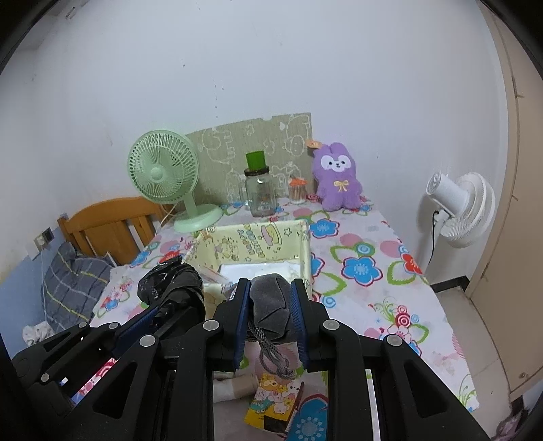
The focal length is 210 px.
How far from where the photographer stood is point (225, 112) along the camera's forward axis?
597 mm

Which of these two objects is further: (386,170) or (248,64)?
(386,170)

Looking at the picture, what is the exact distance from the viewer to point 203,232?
385 millimetres

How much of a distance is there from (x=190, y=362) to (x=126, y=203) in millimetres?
929

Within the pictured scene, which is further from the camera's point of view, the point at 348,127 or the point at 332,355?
the point at 348,127

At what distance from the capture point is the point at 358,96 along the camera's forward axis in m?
0.53

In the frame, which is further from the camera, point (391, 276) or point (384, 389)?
point (391, 276)

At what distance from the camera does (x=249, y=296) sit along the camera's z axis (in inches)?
4.25

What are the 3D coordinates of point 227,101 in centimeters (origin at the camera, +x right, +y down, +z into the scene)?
(-13.9, -42.6, 57.7)

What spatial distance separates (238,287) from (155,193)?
20.47 inches

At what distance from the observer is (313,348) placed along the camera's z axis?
70 mm

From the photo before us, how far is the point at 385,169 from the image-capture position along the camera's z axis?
0.66 metres

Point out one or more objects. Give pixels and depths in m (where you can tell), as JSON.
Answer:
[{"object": "grey soft pouch", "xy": [270, 305], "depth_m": 0.107}, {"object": "flowered tablecloth", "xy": [360, 271], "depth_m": 0.366}, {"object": "yellow card", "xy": [275, 400], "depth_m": 0.181}, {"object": "white fan", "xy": [458, 210]}, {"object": "black bag", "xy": [170, 285], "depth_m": 0.129}, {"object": "box", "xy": [258, 227], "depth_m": 0.378}]

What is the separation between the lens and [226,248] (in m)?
0.41

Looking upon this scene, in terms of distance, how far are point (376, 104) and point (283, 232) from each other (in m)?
0.57

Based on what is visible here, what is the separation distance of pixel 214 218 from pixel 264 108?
393 millimetres

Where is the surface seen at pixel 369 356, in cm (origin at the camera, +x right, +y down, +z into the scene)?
(3.8, 4.7, 6.2)

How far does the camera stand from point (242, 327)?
8.2 cm
